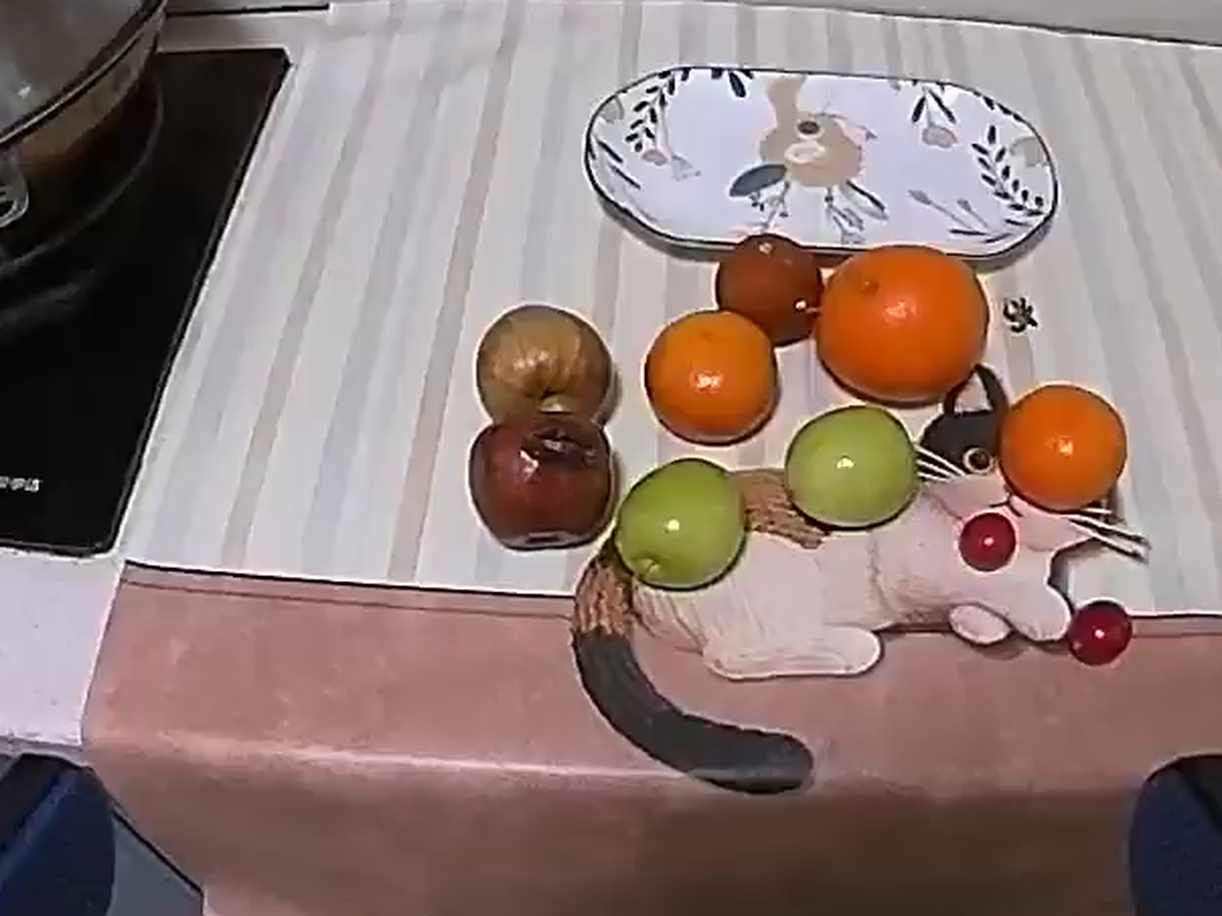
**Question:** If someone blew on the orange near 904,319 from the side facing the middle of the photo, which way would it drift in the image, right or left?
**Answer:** right

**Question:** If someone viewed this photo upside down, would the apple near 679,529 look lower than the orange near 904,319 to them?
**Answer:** no

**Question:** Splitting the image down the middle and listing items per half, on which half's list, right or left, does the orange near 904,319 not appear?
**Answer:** left

